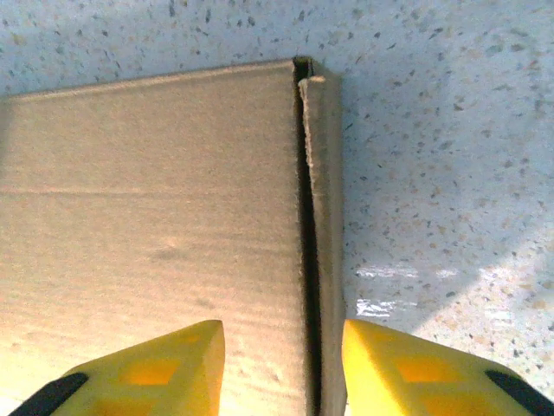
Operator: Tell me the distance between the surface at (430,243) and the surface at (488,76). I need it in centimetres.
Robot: approximately 6.0 cm
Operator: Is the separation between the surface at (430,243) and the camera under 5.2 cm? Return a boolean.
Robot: false
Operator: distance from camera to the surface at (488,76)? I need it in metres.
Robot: approximately 0.108 m
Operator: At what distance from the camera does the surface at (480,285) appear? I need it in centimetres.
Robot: approximately 12.9 cm
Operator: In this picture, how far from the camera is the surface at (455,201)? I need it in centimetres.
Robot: approximately 12.2 cm
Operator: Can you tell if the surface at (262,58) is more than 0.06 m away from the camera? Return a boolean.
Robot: true
